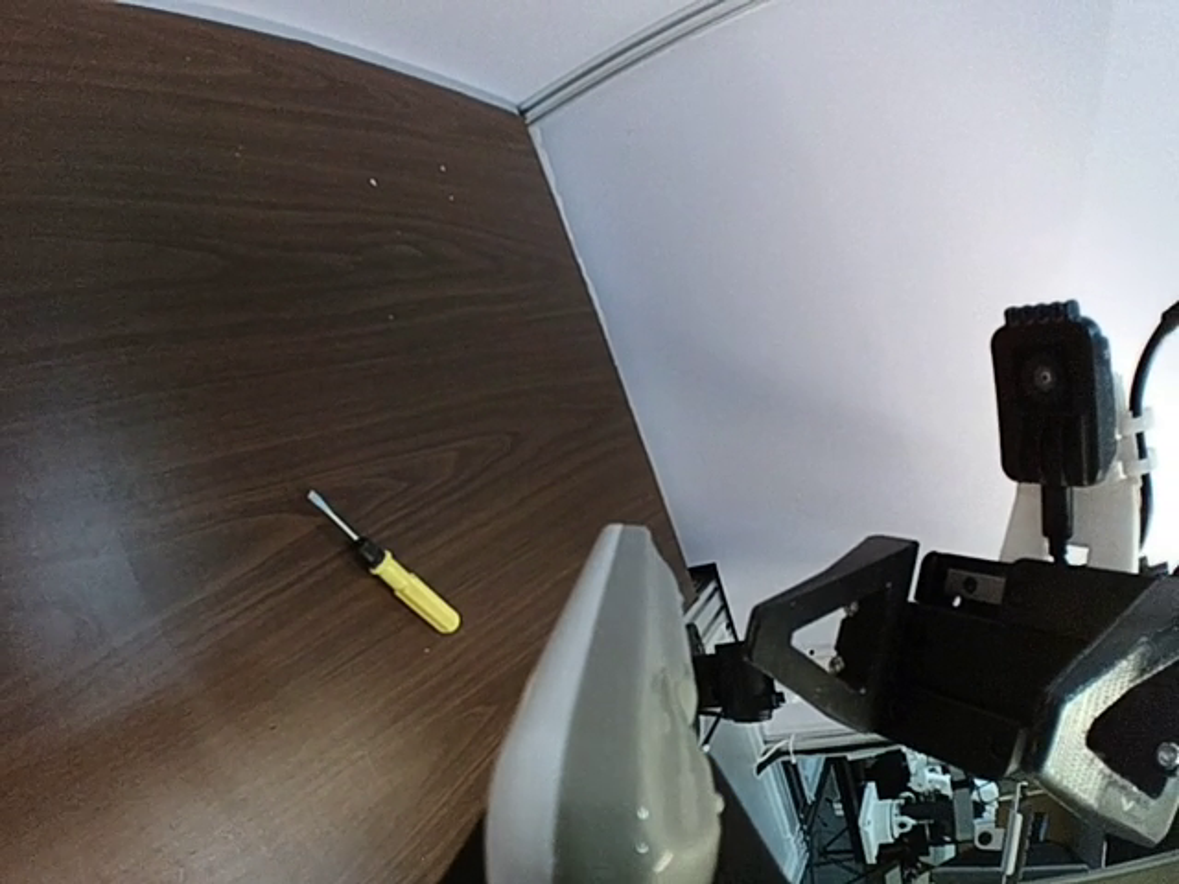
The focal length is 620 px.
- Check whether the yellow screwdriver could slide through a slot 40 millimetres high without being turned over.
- Yes
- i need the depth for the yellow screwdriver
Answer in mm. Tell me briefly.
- 409 millimetres or so.
